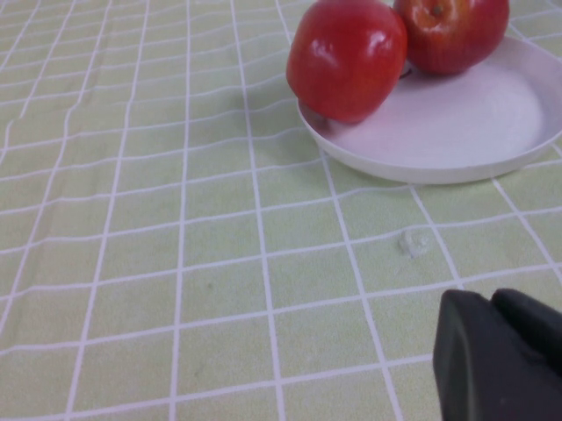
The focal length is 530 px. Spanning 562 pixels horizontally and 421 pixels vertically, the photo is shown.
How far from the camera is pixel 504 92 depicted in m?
0.391

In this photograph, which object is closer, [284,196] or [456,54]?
[284,196]

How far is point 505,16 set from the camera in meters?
0.375

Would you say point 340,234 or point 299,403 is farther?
point 340,234

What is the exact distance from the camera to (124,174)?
1.260 feet

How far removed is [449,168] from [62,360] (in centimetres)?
23.6

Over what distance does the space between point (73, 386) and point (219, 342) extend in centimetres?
7.2

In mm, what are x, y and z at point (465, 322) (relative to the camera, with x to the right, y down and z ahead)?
(33, 18, 94)

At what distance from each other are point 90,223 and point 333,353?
7.35 inches

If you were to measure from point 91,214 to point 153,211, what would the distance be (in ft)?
0.138

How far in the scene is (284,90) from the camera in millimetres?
442

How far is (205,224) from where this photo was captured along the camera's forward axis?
33.2 cm

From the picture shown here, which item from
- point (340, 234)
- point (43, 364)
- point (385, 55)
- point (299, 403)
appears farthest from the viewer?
point (385, 55)

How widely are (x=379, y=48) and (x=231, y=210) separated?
138 mm

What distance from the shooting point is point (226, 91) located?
454mm

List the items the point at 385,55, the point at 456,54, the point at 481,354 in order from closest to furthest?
the point at 481,354 → the point at 385,55 → the point at 456,54

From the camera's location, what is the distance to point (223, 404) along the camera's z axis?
0.241 meters

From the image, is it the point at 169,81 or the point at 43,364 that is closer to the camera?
the point at 43,364

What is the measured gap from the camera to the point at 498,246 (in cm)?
28.7

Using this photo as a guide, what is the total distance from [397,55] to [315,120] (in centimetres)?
7.3

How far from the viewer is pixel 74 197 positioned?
14.57 inches

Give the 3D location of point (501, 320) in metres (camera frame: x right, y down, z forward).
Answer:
(0.040, 0.017, 0.095)

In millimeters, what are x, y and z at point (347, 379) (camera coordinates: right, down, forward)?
(31, 71, 242)
